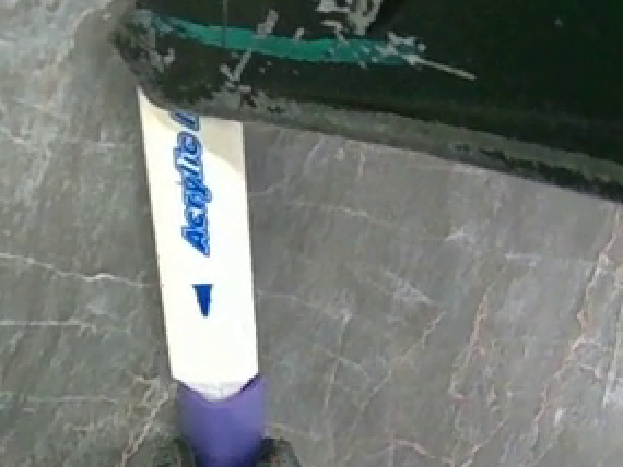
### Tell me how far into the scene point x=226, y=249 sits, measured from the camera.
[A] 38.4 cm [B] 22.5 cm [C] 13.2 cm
[C]

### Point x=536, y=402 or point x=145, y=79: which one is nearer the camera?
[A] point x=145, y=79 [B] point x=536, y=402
[A]

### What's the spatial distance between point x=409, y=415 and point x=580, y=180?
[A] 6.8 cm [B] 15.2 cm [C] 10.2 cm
[C]

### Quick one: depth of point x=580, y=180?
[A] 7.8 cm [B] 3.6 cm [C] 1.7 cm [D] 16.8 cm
[A]

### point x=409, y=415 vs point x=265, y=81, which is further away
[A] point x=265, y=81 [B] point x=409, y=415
[B]

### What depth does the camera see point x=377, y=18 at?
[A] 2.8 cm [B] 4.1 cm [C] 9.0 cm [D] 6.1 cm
[C]

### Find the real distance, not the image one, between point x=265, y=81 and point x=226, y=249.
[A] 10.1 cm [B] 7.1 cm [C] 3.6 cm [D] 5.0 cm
[C]

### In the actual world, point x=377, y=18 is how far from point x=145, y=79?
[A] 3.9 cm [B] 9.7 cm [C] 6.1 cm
[A]

